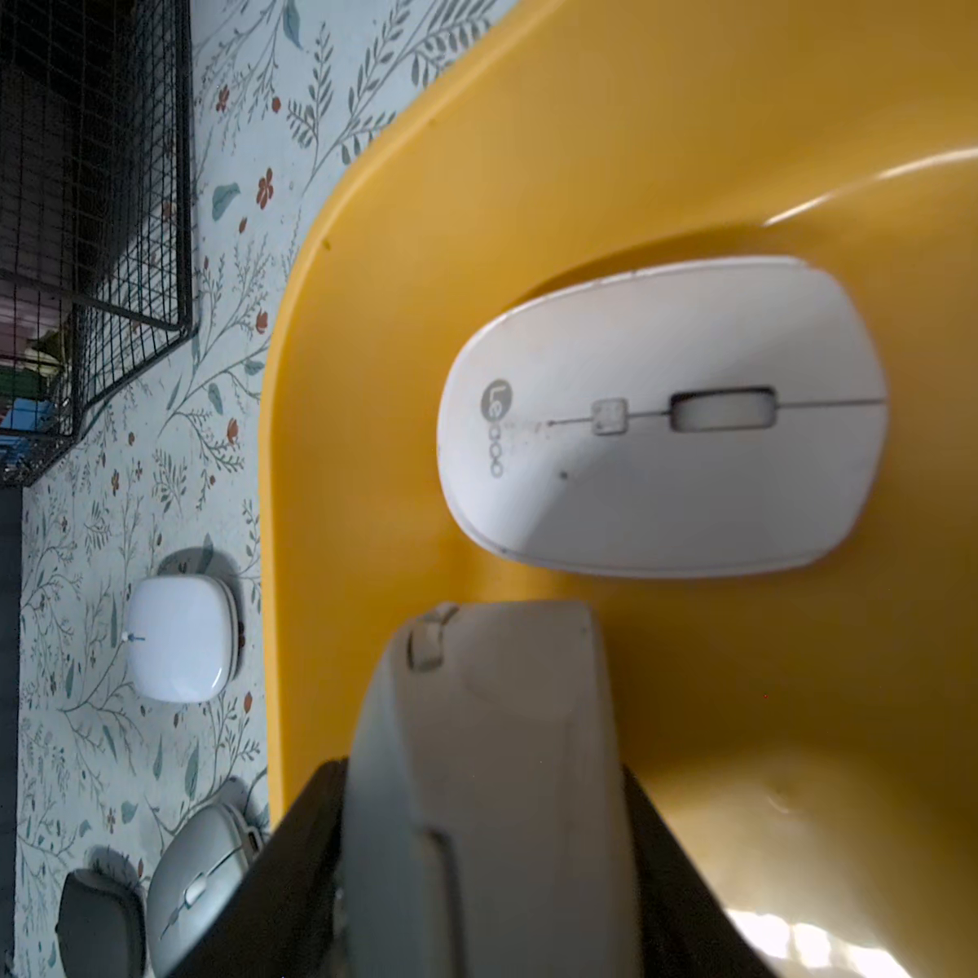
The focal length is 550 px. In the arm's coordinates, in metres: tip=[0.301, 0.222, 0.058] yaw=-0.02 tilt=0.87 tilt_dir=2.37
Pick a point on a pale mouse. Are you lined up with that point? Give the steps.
Pale mouse: at (496, 746)
Going straight down, the gripper lands at: (609, 720)
Offset right in the picture ≈ 0.019 m (measured in the arm's xy plane; from this camera angle, the point appears left of the landing spot)
Offset up in the picture ≈ 0.016 m (measured in the arm's xy plane; from this camera angle, the point appears below the landing spot)
Picture right, in the arm's axes = (cos(yaw), sin(yaw)) = (cos(-0.02), sin(-0.02)) = (1.000, -0.020)
Picture up, in the arm's axes = (-sin(yaw), cos(yaw)) = (0.020, 1.000)
Move = offset right * picture right + offset up * picture up = 0.019 * (1.000, -0.020) + 0.016 * (0.020, 1.000) = (0.019, 0.016) m
New position = tip + move = (0.301, 0.222) + (0.019, 0.016) = (0.320, 0.238) m
Distance to move = sqrt(0.019^2 + 0.016^2) = 0.025 m
Lined up (within 0.02 m)? 0.025 >= 0.02, so no
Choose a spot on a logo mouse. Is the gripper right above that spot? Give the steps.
Logo mouse: at (659, 424)
Going straight down, the gripper lands at: (609, 720)
Offset right in the picture ≈ 0.025 m
Offset up in the picture ≈ 0.061 m
Picture right, in the arm's axes = (cos(yaw), sin(yaw)) = (cos(-0.02), sin(-0.02)) = (1.000, -0.020)
Picture up, in the arm's axes = (-sin(yaw), cos(yaw)) = (0.020, 1.000)
Move = offset right * picture right + offset up * picture up = 0.025 * (1.000, -0.020) + 0.061 * (0.020, 1.000) = (0.026, 0.060) m
New position = tip + move = (0.301, 0.222) + (0.026, 0.060) = (0.327, 0.282) m
Distance to move = sqrt(0.026^2 + 0.060^2) = 0.065 m
Lined up (within 0.02 m)? 0.065 >= 0.02, so no
